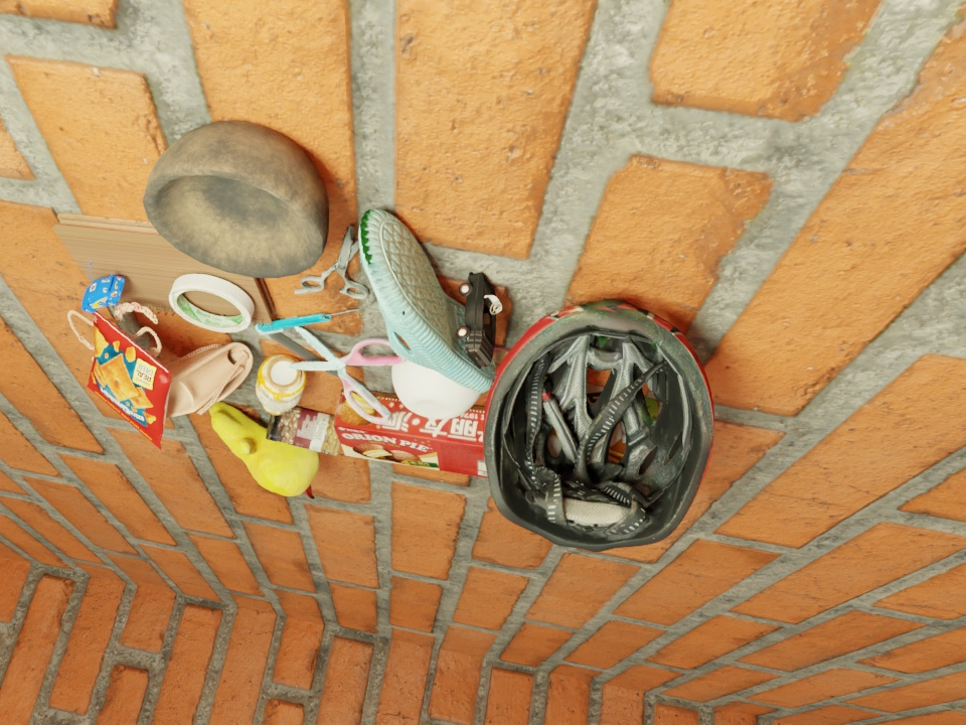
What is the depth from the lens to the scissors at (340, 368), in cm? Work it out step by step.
Edges: (302, 339), (402, 359)
Physical size across the line of sight ~ 12.2 cm
Apparent size = sqrt((402 - 302)**2 + (359 - 339)**2) = 102 px
Focal length ~ 920 px
Distance from the camera = focal length * physical size / apparent size = 920 * 12.2 / 102 = 110.0 cm
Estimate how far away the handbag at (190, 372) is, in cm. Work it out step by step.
Edges: (67, 312), (244, 381)
Physical size across the line of sight ~ 23.7 cm
Apparent size = sqrt((244 - 67)**2 + (381 - 312)**2) = 190 px
Distance from the camera = focal length * physical size / apparent size = 920 * 23.7 / 190 = 114.8 cm
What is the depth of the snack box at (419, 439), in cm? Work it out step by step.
Edges: (334, 423), (483, 442)
Physical size across the line of sight ~ 20.1 cm
Apparent size = sqrt((483 - 334)**2 + (442 - 423)**2) = 150 px
Distance from the camera = focal length * physical size / apparent size = 920 * 20.1 / 150 = 123.3 cm
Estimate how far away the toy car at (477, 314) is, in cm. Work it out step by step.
Edges: (482, 272), (477, 366)
Physical size across the line of sight ~ 9.1 cm
Apparent size = sqrt((482 - 477)**2 + (366 - 272)**2) = 94 px
Distance from the camera = focal length * physical size / apparent size = 920 * 9.1 / 94 = 89.1 cm
